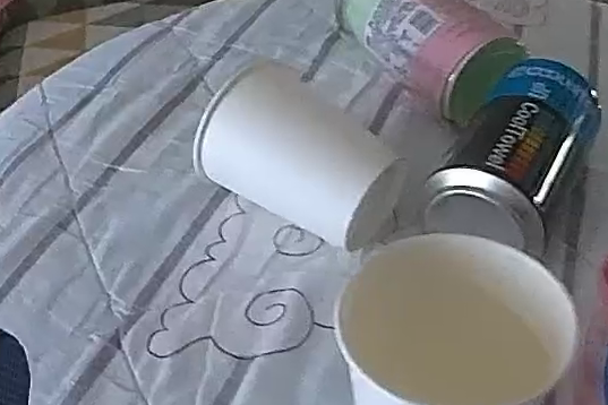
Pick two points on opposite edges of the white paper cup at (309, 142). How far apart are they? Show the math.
Physical span ≈ 5.8 cm
Edges: (272, 212), (330, 104)
Span in pixels = sqrt((330 - 272)^2 + (212 - 104)^2) = 123 px
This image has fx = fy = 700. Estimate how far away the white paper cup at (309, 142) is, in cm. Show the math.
Depth = focal length * physical span / span in pixels = 700 * 5.8 / 123 = 33.0 cm
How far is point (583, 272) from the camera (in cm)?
32.0
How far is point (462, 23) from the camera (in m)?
0.39
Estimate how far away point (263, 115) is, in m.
0.33
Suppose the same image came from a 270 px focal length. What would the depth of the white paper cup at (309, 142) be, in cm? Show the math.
Depth = focal length * physical span / span in pixels = 270 * 5.8 / 123 = 12.7 cm
